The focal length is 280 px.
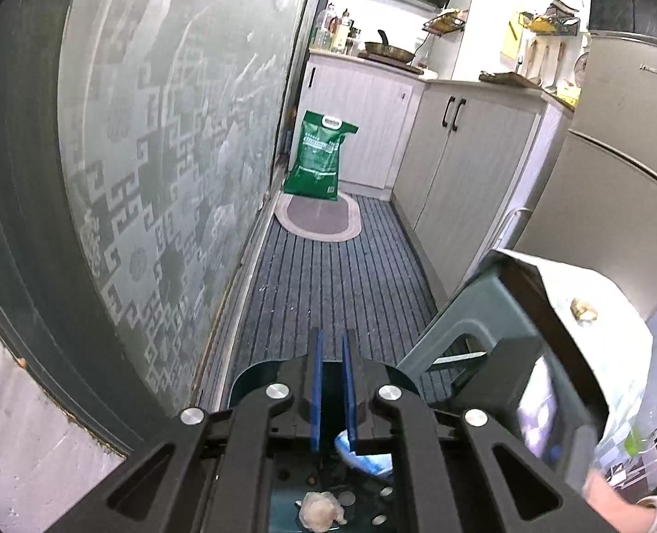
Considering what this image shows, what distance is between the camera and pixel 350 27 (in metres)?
1.020

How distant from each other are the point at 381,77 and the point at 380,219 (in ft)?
2.368

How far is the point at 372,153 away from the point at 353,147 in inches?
4.19

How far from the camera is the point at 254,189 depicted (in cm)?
70.4

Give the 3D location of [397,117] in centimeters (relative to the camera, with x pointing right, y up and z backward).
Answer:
(34.3, 75.1, -124.7)

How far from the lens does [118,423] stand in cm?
13.5

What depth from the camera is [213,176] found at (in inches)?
13.93

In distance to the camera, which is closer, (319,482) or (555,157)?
(319,482)

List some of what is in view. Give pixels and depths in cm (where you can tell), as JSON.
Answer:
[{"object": "fridge", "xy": [632, 145]}, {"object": "striped floor mat", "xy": [335, 283], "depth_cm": 88.6}, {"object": "frosted patterned glass door", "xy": [160, 154]}, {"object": "packet", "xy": [362, 459]}, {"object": "green rice bag", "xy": [318, 156], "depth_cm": 126.5}]

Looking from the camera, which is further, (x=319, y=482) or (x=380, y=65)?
(x=380, y=65)

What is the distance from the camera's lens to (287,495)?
366mm

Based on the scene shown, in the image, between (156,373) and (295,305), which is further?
(295,305)

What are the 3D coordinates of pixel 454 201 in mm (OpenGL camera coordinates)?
(416, 214, -849)

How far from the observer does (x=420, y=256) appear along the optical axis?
3.507 feet

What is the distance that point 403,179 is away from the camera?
135.7cm

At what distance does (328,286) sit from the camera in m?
0.866

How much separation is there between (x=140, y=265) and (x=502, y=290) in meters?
0.356

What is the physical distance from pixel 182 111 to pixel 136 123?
7.9 cm
